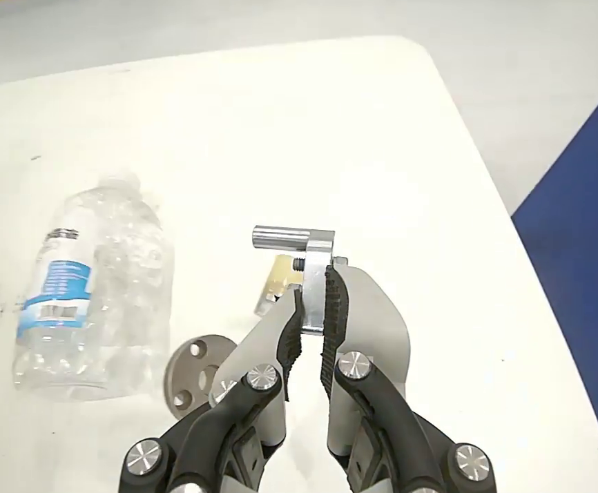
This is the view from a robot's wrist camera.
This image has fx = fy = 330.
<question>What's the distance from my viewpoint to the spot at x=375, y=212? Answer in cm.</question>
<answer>28.4 cm.</answer>
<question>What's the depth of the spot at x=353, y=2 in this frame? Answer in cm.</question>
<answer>171.1 cm.</answer>
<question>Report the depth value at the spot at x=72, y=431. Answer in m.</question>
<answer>0.210 m.</answer>
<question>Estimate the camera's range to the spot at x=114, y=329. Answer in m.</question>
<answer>0.215 m.</answer>
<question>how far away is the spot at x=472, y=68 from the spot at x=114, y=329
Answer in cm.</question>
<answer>164.2 cm.</answer>
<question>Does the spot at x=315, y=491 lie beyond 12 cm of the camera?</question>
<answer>Yes.</answer>
